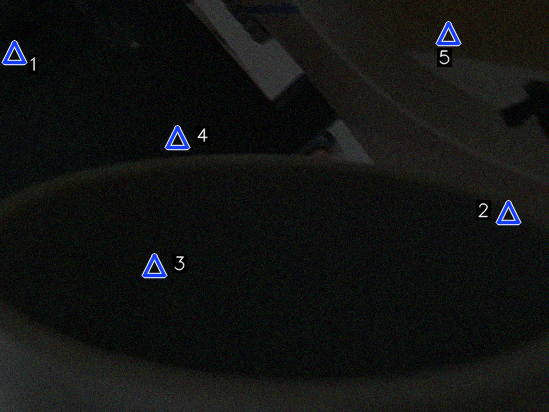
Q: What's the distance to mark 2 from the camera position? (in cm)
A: 13.7 cm, roughly.
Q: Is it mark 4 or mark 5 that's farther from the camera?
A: I'd go with mark 4.
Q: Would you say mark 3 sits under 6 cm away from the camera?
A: no
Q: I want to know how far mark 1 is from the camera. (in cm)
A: Mark 1 sits about 78.8 cm away.
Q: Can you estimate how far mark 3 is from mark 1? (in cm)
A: Looks like 71.0 cm.
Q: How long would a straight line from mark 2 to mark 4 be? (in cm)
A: Around 69.2 cm.
